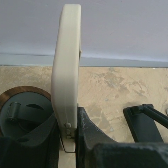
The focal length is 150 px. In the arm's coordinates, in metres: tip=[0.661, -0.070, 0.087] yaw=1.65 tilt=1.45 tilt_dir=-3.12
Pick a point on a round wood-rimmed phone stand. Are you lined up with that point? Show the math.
Round wood-rimmed phone stand: at (4, 112)
Spot straight below the gripper: (49, 130)
Gap right in the picture ~ -0.059 m
Gap up in the picture ~ 0.005 m
Picture right, in the arm's axes = (cos(yaw), sin(yaw)) = (cos(1.65), sin(1.65)) = (-0.079, 0.997)
Picture up, in the arm's axes = (-sin(yaw), cos(yaw)) = (-0.997, -0.079)
Move = gap right * picture right + gap up * picture up = -0.059 * (-0.079, 0.997) + 0.005 * (-0.997, -0.079) = (0.000, -0.059) m
Target = tip + move = (0.661, -0.070) + (0.000, -0.059) = (0.661, -0.129) m
Distance to move = sqrt(0.000**2 + (-0.059)**2) = 0.059 m
Lined up (within 0.02 m)? 0.059 >= 0.02, so no
